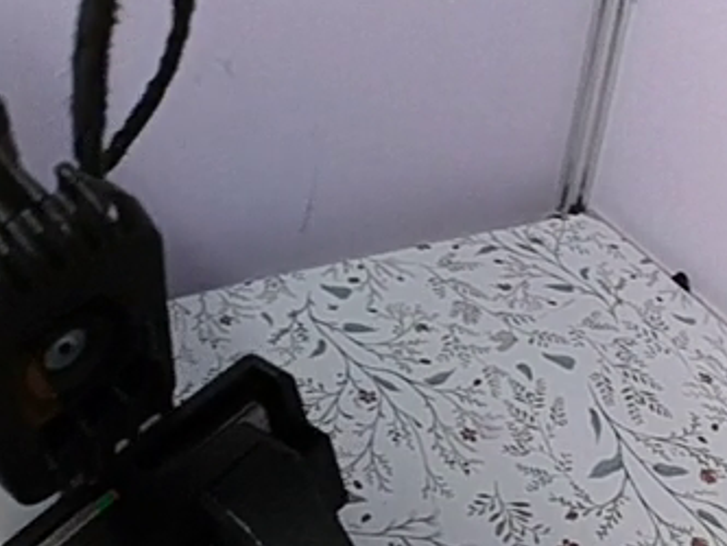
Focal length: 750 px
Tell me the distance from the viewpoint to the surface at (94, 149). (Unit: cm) 11.8 cm
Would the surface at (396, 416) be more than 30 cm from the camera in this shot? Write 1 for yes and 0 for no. 1
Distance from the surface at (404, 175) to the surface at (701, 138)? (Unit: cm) 33.0 cm
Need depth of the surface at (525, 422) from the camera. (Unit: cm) 59.1 cm
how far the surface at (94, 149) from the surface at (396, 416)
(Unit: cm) 49.9 cm
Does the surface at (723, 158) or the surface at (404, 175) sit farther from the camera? The surface at (404, 175)
